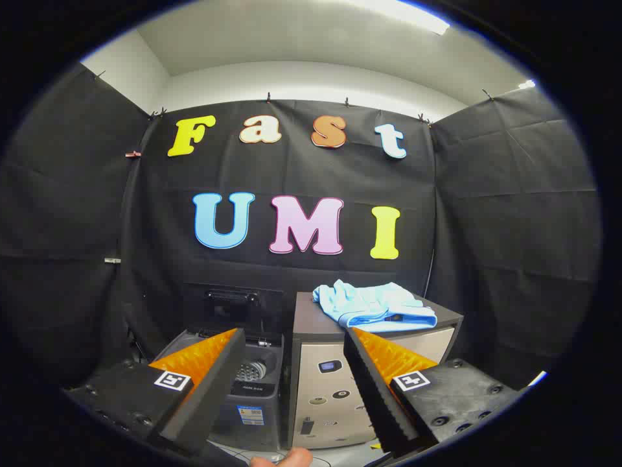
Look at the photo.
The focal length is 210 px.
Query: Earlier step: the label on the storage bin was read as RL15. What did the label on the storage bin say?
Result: The label on the storage bin said RL15.
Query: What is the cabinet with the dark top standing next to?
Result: It is standing next to a dark machine with its lid open.
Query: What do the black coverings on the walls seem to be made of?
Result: They seem to be made of fabric.
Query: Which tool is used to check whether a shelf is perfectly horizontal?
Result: A spirit level
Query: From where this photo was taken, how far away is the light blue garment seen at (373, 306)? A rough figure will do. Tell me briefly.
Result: 42 cm from the camera.
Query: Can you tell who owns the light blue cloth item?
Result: No, I can't tell who owns it from the photo.
